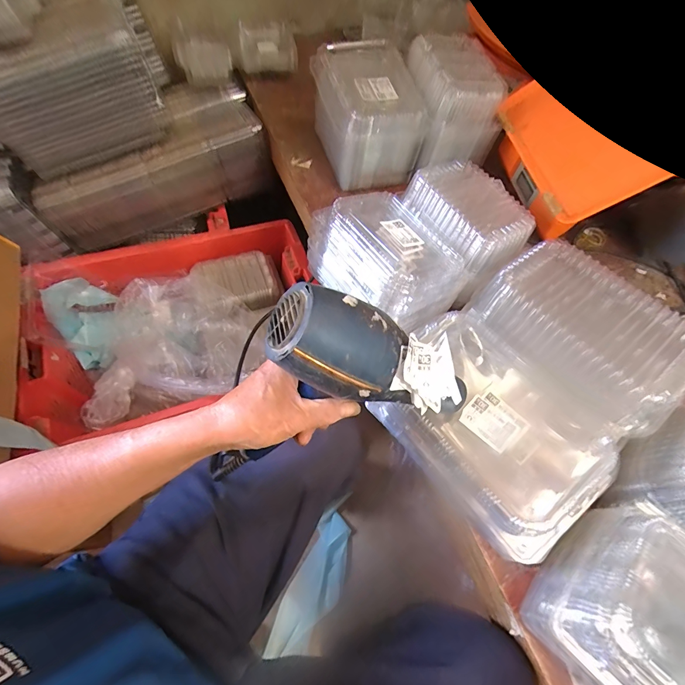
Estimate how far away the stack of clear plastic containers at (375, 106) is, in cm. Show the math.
Edge pixels: (368, 40), (368, 189)
True size ≈ 29.8 cm
Apparent size = 189 − 40 = 149 px
Focal length ≈ 360 px
Depth = focal length × true size / apparent size = 360 × 29.8 / 149 = 72.0 cm
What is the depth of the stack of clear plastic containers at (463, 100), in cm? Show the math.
Edge pixels: (457, 34), (457, 160)
True size ≈ 25.5 cm
Apparent size = 160 − 34 = 126 px
Depth = focal length × true size / apparent size = 360 × 25.5 / 126 = 72.9 cm
